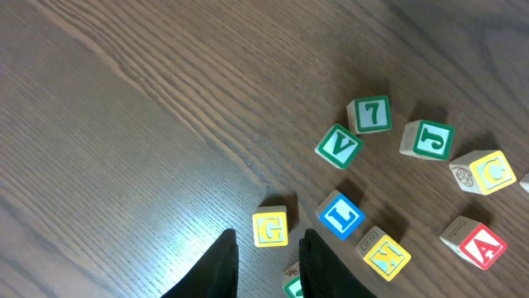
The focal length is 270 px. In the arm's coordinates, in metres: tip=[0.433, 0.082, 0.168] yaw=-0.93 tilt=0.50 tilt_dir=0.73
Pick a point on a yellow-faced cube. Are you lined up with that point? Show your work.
Yellow-faced cube: at (270, 227)
Where the gripper would land: (274, 190)
Gap right in the picture ≈ -0.002 m
Gap up in the picture ≈ -0.030 m
Picture right, in the arm's axes = (cos(yaw), sin(yaw)) = (cos(-0.93), sin(-0.93)) = (0.598, -0.802)
Picture up, in the arm's axes = (-sin(yaw), cos(yaw)) = (0.802, 0.598)
Move = gap right * picture right + gap up * picture up = -0.002 * (0.598, -0.802) + (-0.030) * (0.802, 0.598) = (-0.025, -0.016) m
Goal = tip + move = (0.433, 0.082) + (-0.025, -0.016) = (0.408, 0.066) m
Distance to move = sqrt((-0.025)^2 + (-0.016)^2) = 0.030 m
Lined up (within 0.02 m)? 0.030 >= 0.02, so no
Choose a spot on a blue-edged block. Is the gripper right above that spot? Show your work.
Blue-edged block: at (340, 215)
Where the gripper would land: (274, 190)
Gap right in the picture ≈ 0.059 m
Gap up in the picture ≈ -0.018 m
Picture right, in the arm's axes = (cos(yaw), sin(yaw)) = (cos(-0.93), sin(-0.93)) = (0.598, -0.802)
Picture up, in the arm's axes = (-sin(yaw), cos(yaw)) = (0.802, 0.598)
Move = gap right * picture right + gap up * picture up = 0.059 * (0.598, -0.802) + (-0.018) * (0.802, 0.598) = (0.021, -0.058) m
Goal = tip + move = (0.433, 0.082) + (0.021, -0.058) = (0.454, 0.024) m
Distance to move = sqrt(0.021^2 + (-0.058)^2) = 0.062 m
Lined up (within 0.02 m)? 0.062 >= 0.02, so no
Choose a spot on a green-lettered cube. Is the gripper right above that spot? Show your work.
Green-lettered cube: at (339, 147)
Where the gripper would land: (274, 190)
Gap right in the picture ≈ 0.058 m
Gap up in the picture ≈ 0.041 m
Picture right, in the arm's axes = (cos(yaw), sin(yaw)) = (cos(-0.93), sin(-0.93)) = (0.598, -0.802)
Picture up, in the arm's axes = (-sin(yaw), cos(yaw)) = (0.802, 0.598)
Move = gap right * picture right + gap up * picture up = 0.058 * (0.598, -0.802) + 0.041 * (0.802, 0.598) = (0.068, -0.022) m
Goal = tip + move = (0.433, 0.082) + (0.068, -0.022) = (0.501, 0.060) m
Distance to move = sqrt(0.068^2 + (-0.022)^2) = 0.071 m
Lined up (within 0.02 m)? 0.071 >= 0.02, so no
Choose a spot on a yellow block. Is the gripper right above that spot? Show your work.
Yellow block: at (491, 170)
Where the gripper would land: (274, 190)
Gap right in the picture ≈ 0.185 m
Gap up in the picture ≈ 0.023 m
Picture right, in the arm's axes = (cos(yaw), sin(yaw)) = (cos(-0.93), sin(-0.93)) = (0.598, -0.802)
Picture up, in the arm's axes = (-sin(yaw), cos(yaw)) = (0.802, 0.598)
Move = gap right * picture right + gap up * picture up = 0.185 * (0.598, -0.802) + 0.023 * (0.802, 0.598) = (0.129, -0.135) m
Goal = tip + move = (0.433, 0.082) + (0.129, -0.135) = (0.562, -0.053) m
Distance to move = sqrt(0.129^2 + (-0.135)^2) = 0.187 m
Lined up (within 0.02 m)? 0.187 >= 0.02, so no
